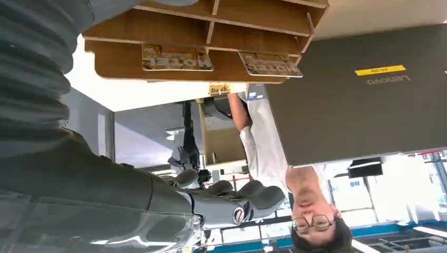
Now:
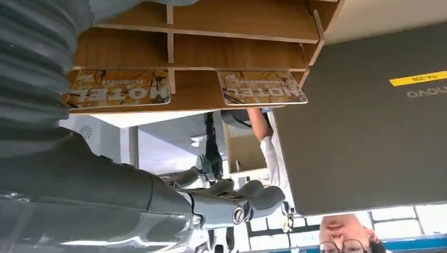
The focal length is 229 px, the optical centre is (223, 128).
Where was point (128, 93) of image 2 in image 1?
[183, 62]
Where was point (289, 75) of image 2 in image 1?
[288, 58]
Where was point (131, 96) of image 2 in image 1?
[186, 64]
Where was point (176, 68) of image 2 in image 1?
[211, 47]
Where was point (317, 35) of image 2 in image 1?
[308, 30]
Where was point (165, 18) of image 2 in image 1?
[211, 10]
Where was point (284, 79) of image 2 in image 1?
[285, 61]
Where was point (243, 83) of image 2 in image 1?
[258, 61]
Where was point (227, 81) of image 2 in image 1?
[247, 59]
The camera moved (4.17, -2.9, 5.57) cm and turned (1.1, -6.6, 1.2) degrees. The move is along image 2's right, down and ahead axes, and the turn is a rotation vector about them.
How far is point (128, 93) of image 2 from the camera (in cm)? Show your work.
Match in image 1: (183, 62)
Lens distortion: small
Without the rotation = (183, 62) rotated by (-1.1, 6.6, -1.2) degrees = (209, 68)
Shift in x = 209 - 128 = 81 px
Pixels from centre = 209 - 223 = -14 px
Depth = (focal length * move right - pixels from centre * move ahead) / shift = (229 * 4.17 - (-14) * 5.57) / 81 = (954.93 - (-77.98)) / 81 = 1032.91 / 81 = 12.8 cm
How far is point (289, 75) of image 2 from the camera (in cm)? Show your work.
Match in image 1: (288, 58)
Lens distortion: small
Without the rotation = (288, 58) rotated by (-1.1, 6.6, -1.2) degrees = (316, 58)
Shift in x = 316 - 289 = 27 px
Pixels from centre = 316 - 223 = 93 px
Depth = (focal length * move right - pixels from centre * move ahead) / shift = (229 * 4.17 - 93 * 5.57) / 27 = (954.93 - 518.01) / 27 = 436.92 / 27 = 16.2 cm
